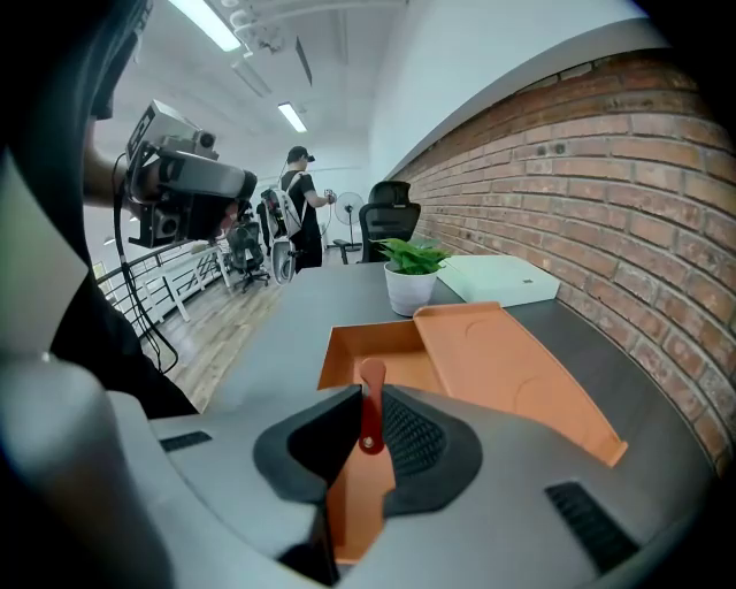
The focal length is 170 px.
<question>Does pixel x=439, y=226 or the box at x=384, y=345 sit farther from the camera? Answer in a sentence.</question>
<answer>I think pixel x=439, y=226.</answer>
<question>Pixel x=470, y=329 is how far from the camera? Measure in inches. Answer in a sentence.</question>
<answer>That's 8.0 in.</answer>
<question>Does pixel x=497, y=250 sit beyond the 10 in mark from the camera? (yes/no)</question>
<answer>yes</answer>
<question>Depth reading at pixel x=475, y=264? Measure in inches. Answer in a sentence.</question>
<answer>The depth is 18.5 in.</answer>
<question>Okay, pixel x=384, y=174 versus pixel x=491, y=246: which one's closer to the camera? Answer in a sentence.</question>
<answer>I'd say pixel x=491, y=246.</answer>
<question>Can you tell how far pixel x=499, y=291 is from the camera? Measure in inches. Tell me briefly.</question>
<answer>Looks like 13.5 in.</answer>
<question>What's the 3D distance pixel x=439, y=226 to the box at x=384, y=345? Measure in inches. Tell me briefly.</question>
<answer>Around 45.2 in.</answer>
